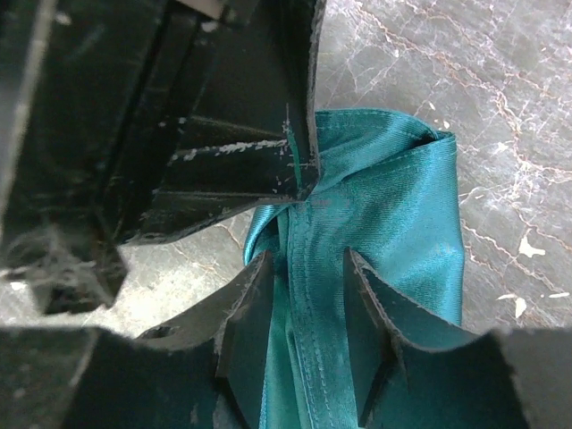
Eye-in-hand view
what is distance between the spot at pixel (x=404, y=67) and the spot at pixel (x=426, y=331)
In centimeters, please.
about 13.9 centimeters
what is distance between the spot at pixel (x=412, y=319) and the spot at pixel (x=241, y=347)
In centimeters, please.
about 3.7 centimeters
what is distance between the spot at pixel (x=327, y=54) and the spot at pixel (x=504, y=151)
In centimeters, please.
about 9.2 centimeters
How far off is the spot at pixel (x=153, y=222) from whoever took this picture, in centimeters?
about 8.7 centimeters
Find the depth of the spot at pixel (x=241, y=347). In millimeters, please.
about 83 millimeters
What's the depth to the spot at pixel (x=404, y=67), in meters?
about 0.175 meters
